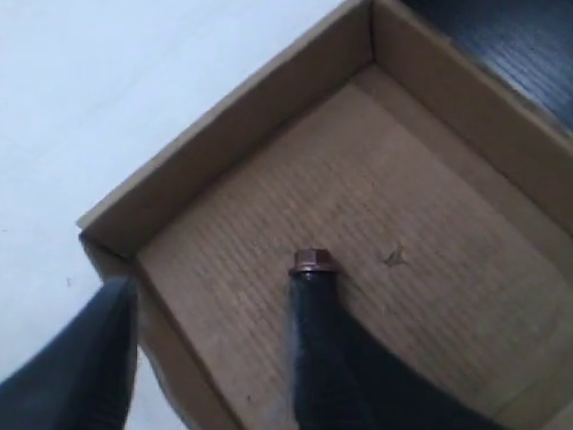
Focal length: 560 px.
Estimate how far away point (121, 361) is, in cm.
10.0
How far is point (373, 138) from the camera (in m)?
0.252
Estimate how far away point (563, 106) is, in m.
0.242
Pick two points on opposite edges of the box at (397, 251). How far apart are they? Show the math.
True span: about 17.0 cm
Edges: (184, 419), (557, 125)
Span in the image = sqrt((557 - 184)^2 + (419 - 125)^2) = 475 px
